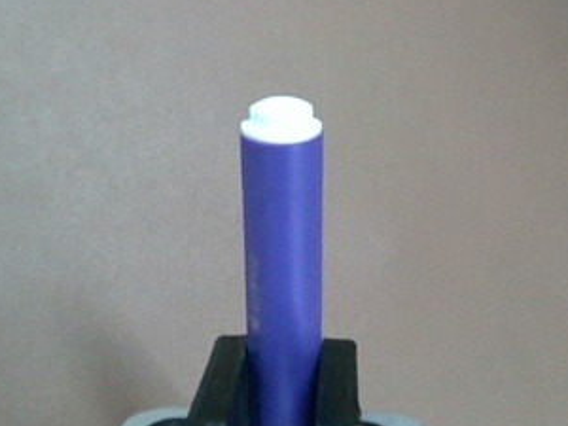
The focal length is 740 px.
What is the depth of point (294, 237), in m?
0.14
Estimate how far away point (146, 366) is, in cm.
29.0
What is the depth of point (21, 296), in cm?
28.5
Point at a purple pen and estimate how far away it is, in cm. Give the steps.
Location: (279, 135)
Endpoints: (248, 324), (320, 324)
Apparent span = 320 - 248 = 72 px
Real span ~ 1.4 cm
Distance from the camera = focal length * real span / apparent span = 740 * 1.4 / 72 = 14.4 cm
